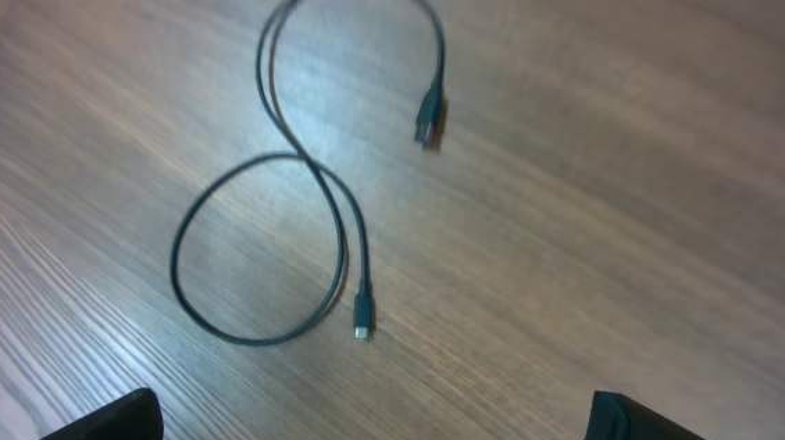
<question>Could you tell me how far to the left or right the small plug located at (431, 106) is from the fingers in millimeters? No need to be exact. Use a full sentence.</question>
<answer>The side-to-side move that centers the gripper on the small plug located at (431, 106) is 33 mm right.</answer>
<question>Forward gap along the tool axis between gripper tips and the small plug located at (431, 106) in millimeters? No need to be exact. Use a full sentence.</question>
<answer>Depth-wise, along the approach, the small plug located at (431, 106) lies in front of the fingers by 261 mm.</answer>
<question>camera image wise should i go up or down to be aiming at the small plug located at (431, 106)
Use a full sentence.</question>
<answer>To point right at the small plug located at (431, 106), the image-frame shift for the gripper is up.</answer>
